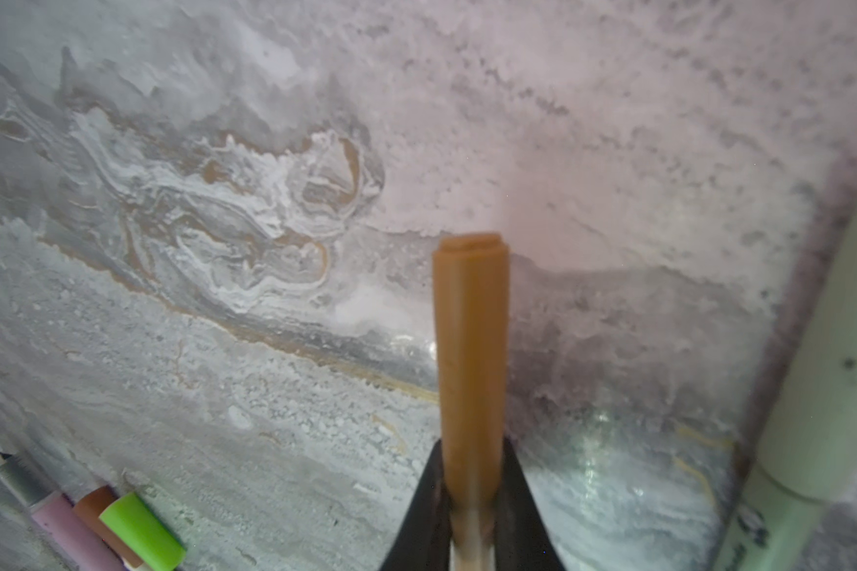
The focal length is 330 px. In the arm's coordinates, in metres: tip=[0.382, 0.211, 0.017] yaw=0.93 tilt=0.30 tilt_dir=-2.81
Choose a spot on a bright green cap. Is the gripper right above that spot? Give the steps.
Bright green cap: at (125, 516)
Where the gripper would land: (472, 459)
Gap right in the image ≈ -0.170 m
Gap up in the image ≈ -0.075 m
Image right, in the arm's axes = (cos(yaw), sin(yaw)) = (cos(0.93), sin(0.93)) = (0.598, 0.802)
Image up, in the arm's axes = (-sin(yaw), cos(yaw)) = (-0.802, 0.598)
Move = gap right × image right + gap up × image up = -0.170 × (0.598, 0.802) + (-0.075) × (-0.802, 0.598) = (-0.042, -0.181) m
New position = tip + move = (0.382, 0.211) + (-0.042, -0.181) = (0.340, 0.030) m
Length of the move = √((-0.042)² + (-0.181)²) = 0.186 m
Lined up (within 0.02 m)? 0.186 ≥ 0.02, so no
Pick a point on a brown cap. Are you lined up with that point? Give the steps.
Brown cap: at (93, 504)
Where the gripper would land: (472, 459)
Gap right in the image ≈ -0.191 m
Gap up in the image ≈ -0.075 m
Image right, in the arm's axes = (cos(yaw), sin(yaw)) = (cos(0.93), sin(0.93)) = (0.598, 0.802)
Image up, in the arm's axes = (-sin(yaw), cos(yaw)) = (-0.802, 0.598)
Move = gap right × image right + gap up × image up = -0.191 × (0.598, 0.802) + (-0.075) × (-0.802, 0.598) = (-0.054, -0.198) m
New position = tip + move = (0.382, 0.211) + (-0.054, -0.198) = (0.328, 0.013) m
Length of the move = √((-0.054)² + (-0.198)²) = 0.205 m
Lined up (within 0.02 m)? 0.205 ≥ 0.02, so no
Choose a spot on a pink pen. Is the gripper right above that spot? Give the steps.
Pink pen: at (83, 543)
Where the gripper would land: (472, 459)
Gap right in the image ≈ -0.242 m
Gap up in the image ≈ -0.129 m
Image right, in the arm's axes = (cos(yaw), sin(yaw)) = (cos(0.93), sin(0.93)) = (0.598, 0.802)
Image up, in the arm's axes = (-sin(yaw), cos(yaw)) = (-0.802, 0.598)
Move = gap right × image right + gap up × image up = -0.242 × (0.598, 0.802) + (-0.129) × (-0.802, 0.598) = (-0.041, -0.271) m
New position = tip + move = (0.382, 0.211) + (-0.041, -0.271) = (0.341, -0.060) m
Length of the move = √((-0.041)² + (-0.271)²) = 0.274 m
Lined up (within 0.02 m)? 0.274 ≥ 0.02, so no
